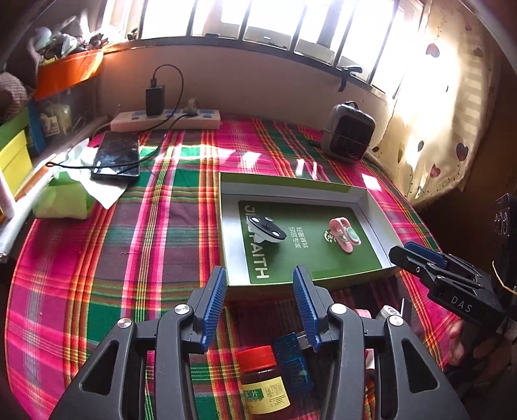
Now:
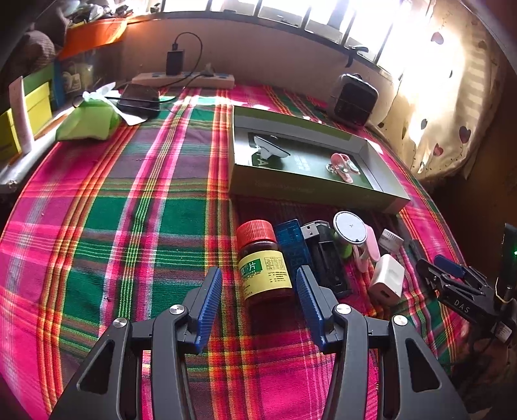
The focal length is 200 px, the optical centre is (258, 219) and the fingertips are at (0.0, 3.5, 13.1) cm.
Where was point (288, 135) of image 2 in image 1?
[281, 197]
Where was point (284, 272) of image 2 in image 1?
[283, 395]
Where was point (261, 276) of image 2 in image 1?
[263, 402]
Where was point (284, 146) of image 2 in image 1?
[278, 214]
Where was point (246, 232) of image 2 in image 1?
[247, 359]
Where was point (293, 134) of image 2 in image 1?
[287, 195]
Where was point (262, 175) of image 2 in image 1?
[257, 289]
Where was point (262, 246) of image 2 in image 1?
[262, 374]
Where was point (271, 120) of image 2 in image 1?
[262, 184]
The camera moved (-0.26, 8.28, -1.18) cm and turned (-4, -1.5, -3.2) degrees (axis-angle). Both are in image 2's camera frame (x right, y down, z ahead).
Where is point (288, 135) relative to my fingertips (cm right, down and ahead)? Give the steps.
In image 1: (281, 197)
Lens distortion: too large to triangulate
Depth by eye ~ 28.6 cm
Right of the camera ~ 4.6 cm
Down from the camera ~ -13.0 cm
From the fingertips = (right, down, depth) - fingertips = (4.6, -13.0, 28.6) - (0.0, 3.5, 13.1) = (4.6, -16.5, 15.5) cm
Between the fingers? no
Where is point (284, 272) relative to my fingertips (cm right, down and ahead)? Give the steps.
In image 1: (283, 395)
Lens distortion: too large to triangulate
Depth by eye ~ 11.6 cm
Right of the camera ~ 1.6 cm
Down from the camera ~ 3.2 cm
From the fingertips = (right, down, depth) - fingertips = (1.6, 3.2, 11.6) - (0.0, 3.5, 13.1) = (1.6, -0.3, -1.5) cm
Between the fingers? yes
